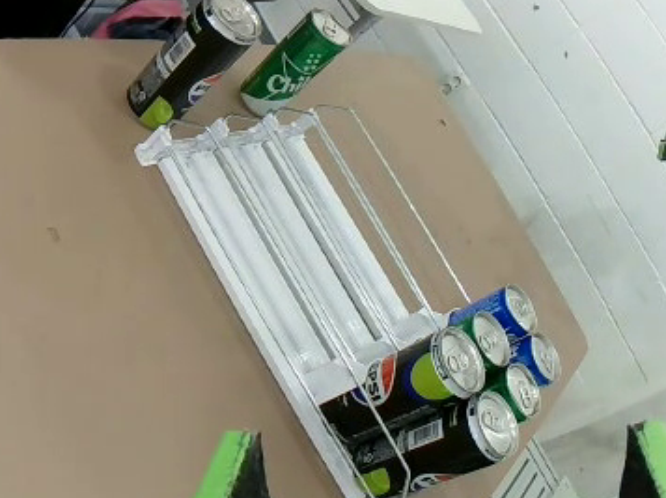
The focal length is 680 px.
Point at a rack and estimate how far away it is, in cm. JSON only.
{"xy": [314, 271], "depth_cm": 65.4}
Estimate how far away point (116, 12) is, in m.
1.795
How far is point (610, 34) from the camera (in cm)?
179.5
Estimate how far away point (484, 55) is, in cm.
203.7
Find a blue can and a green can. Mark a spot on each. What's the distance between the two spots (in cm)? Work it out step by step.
Blue can: pixel (513, 308), depth ~ 61.5 cm
Green can: pixel (318, 38), depth ~ 64.5 cm
Difference in the image plane ~ 31.9 cm
Depth difference = 64.5 - 61.5 = 3.0 cm
Total distance = sqrt(difference in the image plane**2 + depth difference**2) = sqrt(31.9**2 + 3.0**2) = 32.0 cm
